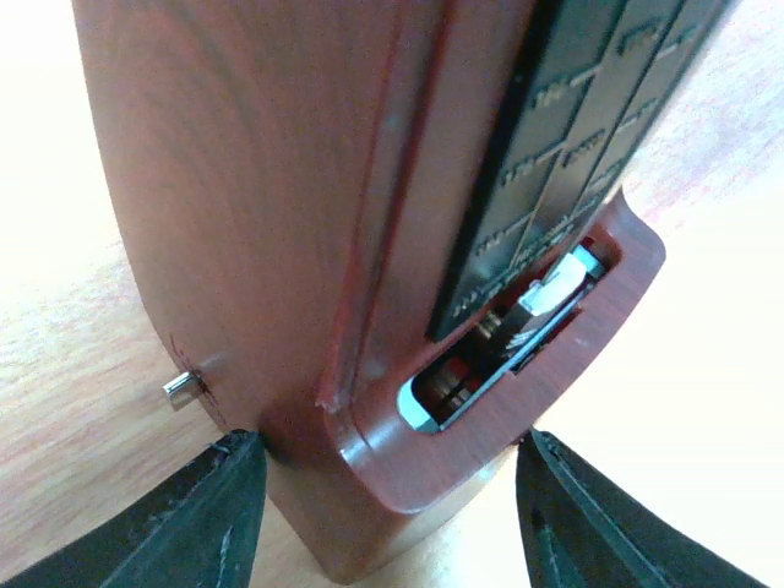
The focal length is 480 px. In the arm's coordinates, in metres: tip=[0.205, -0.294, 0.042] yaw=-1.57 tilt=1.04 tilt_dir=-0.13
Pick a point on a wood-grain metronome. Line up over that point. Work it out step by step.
Wood-grain metronome: pixel (352, 184)
Spot straight below the gripper: (391, 460)
Gap right in the picture ~ -0.018 m
Gap up in the picture ~ 0.008 m
Picture right, in the arm's axes = (cos(yaw), sin(yaw)) = (cos(-1.57), sin(-1.57)) = (0.001, -1.000)
Picture up, in the arm's axes = (-sin(yaw), cos(yaw)) = (1.000, 0.001)
Move = gap right * picture right + gap up * picture up = -0.018 * (0.001, -1.000) + 0.008 * (1.000, 0.001) = (0.008, 0.018) m
Target = tip + move = (0.205, -0.294) + (0.008, 0.018) = (0.213, -0.276) m
Length of the move = sqrt(0.008**2 + 0.018**2) = 0.01970 m
Already lined up (within 0.02 m)? 0.01970 < 0.02, so yes
